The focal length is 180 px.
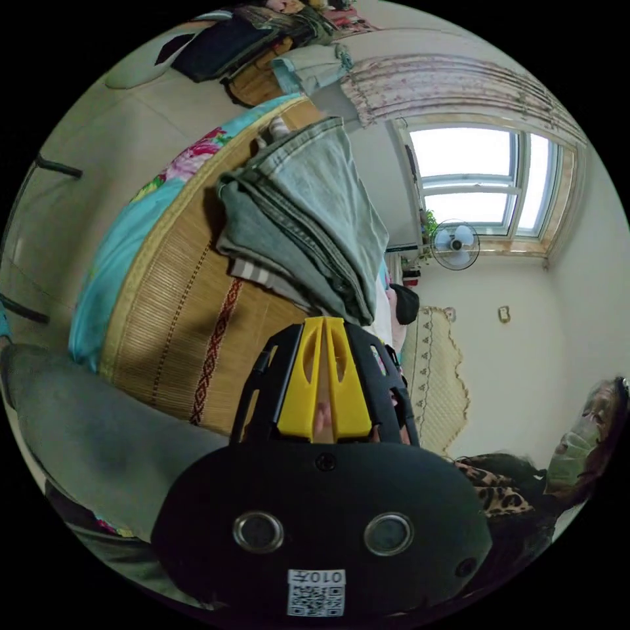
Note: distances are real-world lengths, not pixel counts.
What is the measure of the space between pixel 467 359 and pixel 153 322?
7.432ft

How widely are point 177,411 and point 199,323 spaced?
11.9 centimetres

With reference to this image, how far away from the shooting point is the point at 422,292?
2.016 m

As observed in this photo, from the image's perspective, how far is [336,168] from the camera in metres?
0.259

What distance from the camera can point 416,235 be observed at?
1734 mm

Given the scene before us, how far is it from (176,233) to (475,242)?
2009 mm

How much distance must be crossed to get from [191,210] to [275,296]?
192 millimetres

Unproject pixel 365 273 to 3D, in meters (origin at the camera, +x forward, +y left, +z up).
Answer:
(0.314, -0.086, 0.085)

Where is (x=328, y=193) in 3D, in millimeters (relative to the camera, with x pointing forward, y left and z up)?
(242, -17, 194)

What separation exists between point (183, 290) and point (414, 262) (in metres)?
2.466

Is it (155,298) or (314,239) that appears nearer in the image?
(155,298)

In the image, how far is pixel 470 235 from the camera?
1.202 metres

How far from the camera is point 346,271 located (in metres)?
0.273

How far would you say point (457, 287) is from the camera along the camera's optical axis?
182.1cm

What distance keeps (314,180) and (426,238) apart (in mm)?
2049

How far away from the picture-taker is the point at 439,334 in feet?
5.534

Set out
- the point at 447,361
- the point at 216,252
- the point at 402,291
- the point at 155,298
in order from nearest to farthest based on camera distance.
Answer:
the point at 155,298 → the point at 216,252 → the point at 402,291 → the point at 447,361

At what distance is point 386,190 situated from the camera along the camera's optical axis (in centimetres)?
134.9

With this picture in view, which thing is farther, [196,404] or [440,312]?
[440,312]

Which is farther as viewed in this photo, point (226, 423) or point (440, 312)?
point (440, 312)

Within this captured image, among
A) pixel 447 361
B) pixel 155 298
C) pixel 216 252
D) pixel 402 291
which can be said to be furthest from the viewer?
pixel 447 361

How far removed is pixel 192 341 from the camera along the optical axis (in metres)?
0.204

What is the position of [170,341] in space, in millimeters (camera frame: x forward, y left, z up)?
(179, 176, -24)
